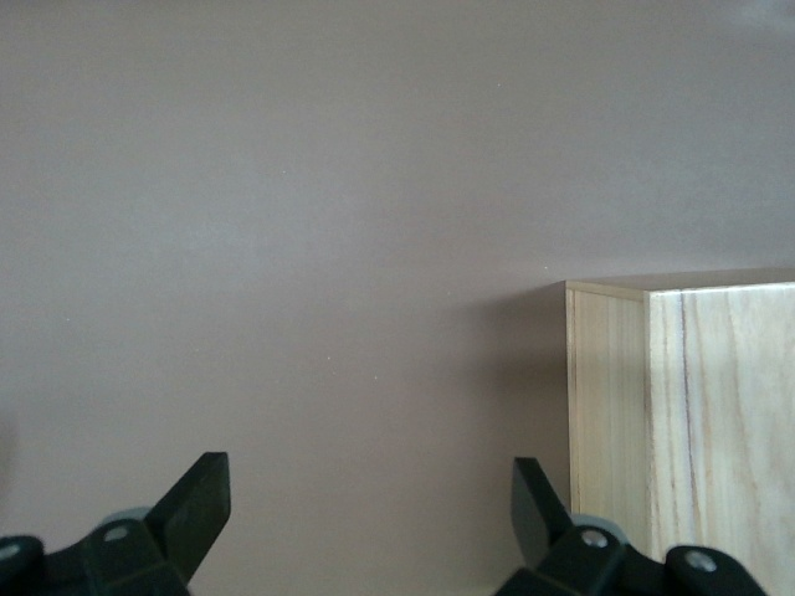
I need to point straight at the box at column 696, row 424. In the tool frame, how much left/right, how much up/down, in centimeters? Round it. 27 centimeters to the right, 6 centimeters down
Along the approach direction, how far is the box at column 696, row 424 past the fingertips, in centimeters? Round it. 25 centimeters
